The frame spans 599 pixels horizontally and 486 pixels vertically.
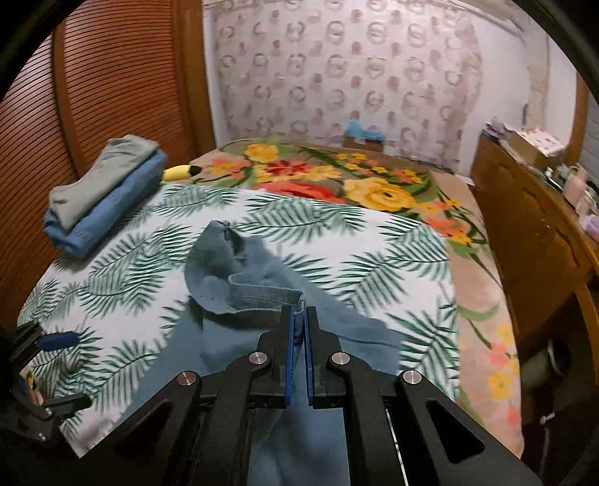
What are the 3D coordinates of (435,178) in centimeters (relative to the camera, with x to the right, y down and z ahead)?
(74.6, -41.7, 105.9)

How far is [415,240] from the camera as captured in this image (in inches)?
12.65

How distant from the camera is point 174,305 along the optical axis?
255mm

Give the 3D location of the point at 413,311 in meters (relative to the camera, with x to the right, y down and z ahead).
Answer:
(0.132, 0.063, 0.240)

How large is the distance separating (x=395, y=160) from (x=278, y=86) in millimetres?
1232

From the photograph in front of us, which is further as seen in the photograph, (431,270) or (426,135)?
(426,135)

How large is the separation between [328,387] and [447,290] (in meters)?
0.268

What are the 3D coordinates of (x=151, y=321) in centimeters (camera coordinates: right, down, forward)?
(-17.8, 8.0, 23.7)

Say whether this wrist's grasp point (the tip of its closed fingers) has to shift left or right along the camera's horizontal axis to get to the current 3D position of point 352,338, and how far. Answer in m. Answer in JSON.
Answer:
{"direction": "right", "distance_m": 0.039}

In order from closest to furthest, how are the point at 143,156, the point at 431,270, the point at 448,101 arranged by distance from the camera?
the point at 431,270 < the point at 143,156 < the point at 448,101

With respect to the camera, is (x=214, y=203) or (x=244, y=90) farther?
(x=244, y=90)

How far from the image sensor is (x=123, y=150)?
359 millimetres

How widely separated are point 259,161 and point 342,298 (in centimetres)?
108.5

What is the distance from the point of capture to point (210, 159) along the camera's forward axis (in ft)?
3.759

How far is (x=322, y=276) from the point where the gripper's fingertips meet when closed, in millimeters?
156

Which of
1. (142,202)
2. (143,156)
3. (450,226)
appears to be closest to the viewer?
(143,156)

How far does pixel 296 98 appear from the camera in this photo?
5.466 ft

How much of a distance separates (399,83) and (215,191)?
69.68 inches

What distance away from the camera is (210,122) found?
176.8 cm

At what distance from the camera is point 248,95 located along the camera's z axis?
1.738 metres

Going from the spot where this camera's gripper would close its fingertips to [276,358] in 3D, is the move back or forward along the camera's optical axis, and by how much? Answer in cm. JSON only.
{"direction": "back", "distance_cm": 4.8}

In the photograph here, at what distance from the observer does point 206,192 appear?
0.425m

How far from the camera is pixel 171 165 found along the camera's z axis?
1.083 metres

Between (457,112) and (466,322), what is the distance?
1726 millimetres

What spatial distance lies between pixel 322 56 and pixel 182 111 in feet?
3.879

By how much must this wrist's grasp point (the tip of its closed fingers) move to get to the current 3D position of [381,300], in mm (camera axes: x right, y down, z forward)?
(94, 15, 124)

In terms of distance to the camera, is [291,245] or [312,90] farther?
[312,90]
